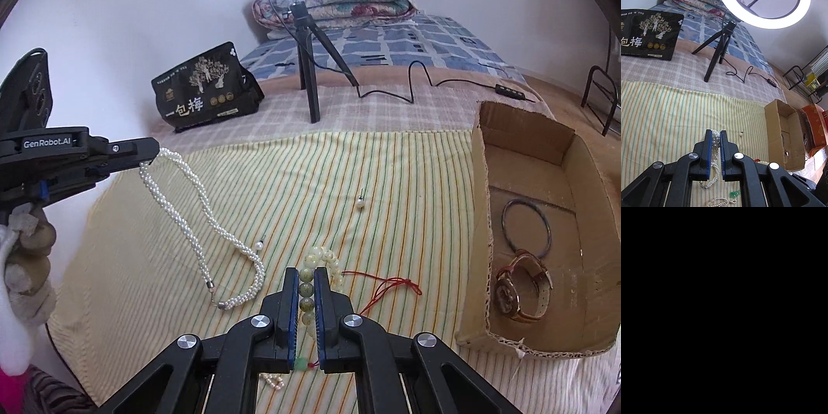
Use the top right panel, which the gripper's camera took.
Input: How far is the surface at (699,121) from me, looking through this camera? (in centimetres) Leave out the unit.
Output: 26.5
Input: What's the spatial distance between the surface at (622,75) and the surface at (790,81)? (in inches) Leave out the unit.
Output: 93.6
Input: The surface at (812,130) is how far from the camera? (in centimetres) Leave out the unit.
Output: 129.1
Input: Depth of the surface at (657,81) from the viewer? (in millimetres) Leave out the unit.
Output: 255
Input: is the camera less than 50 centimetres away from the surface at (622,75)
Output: Yes.
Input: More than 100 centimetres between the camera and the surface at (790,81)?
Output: Yes.
